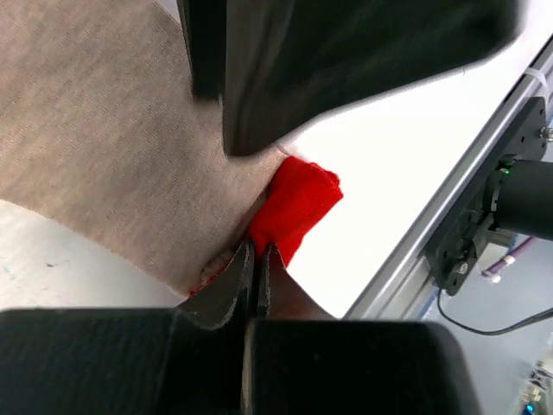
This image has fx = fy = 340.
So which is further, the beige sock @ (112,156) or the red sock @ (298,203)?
The red sock.
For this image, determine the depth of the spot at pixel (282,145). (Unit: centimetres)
~16 centimetres.
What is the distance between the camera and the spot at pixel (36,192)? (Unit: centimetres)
~11 centimetres.
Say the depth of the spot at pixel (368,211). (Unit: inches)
~9 inches.
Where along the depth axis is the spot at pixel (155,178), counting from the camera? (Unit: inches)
~5 inches.
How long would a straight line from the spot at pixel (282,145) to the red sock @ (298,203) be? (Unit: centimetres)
~4 centimetres.
